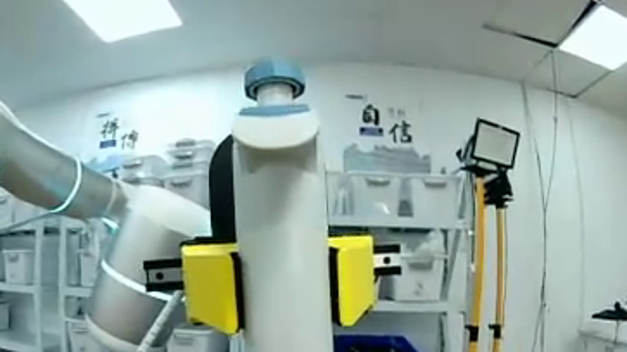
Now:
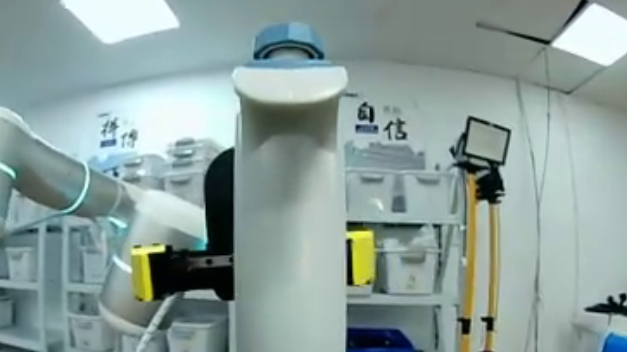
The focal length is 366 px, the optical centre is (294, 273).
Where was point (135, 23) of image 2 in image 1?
[136, 21]
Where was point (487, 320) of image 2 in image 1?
[495, 327]
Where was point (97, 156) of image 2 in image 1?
[96, 157]
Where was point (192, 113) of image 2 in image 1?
[193, 114]
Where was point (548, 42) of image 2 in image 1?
[555, 44]
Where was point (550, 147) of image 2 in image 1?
[556, 151]
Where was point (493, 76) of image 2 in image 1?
[498, 79]
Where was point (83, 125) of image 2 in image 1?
[83, 125]
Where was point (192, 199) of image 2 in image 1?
[195, 199]
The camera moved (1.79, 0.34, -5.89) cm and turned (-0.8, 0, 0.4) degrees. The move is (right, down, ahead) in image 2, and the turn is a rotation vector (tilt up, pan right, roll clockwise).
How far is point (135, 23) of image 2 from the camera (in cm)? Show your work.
Same point in image 1: (136, 21)
Lens distortion: too large to triangulate
Depth: about 174.0 cm
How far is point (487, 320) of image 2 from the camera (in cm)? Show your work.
Same point in image 1: (495, 327)
Lens distortion: too large to triangulate
Depth: about 183.5 cm
